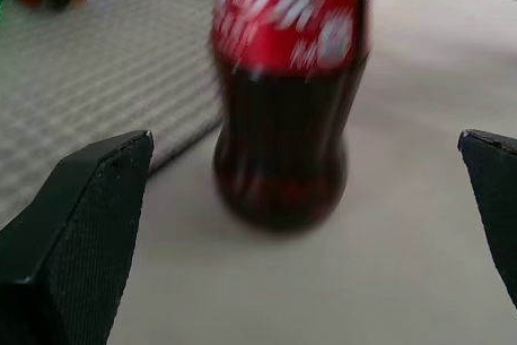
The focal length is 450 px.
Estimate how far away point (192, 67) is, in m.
0.289
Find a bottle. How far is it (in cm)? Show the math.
Location: (290, 40)
Endpoints: (211, 33), (367, 38)
Apparent size = √((367 - 211)² + (38 - 33)²) = 156 px
Real size ≈ 5.4 cm
Distance = focal length · real size / apparent size = 450 · 5.4 / 156 = 15.6 cm
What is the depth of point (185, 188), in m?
0.201
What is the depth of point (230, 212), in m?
0.192
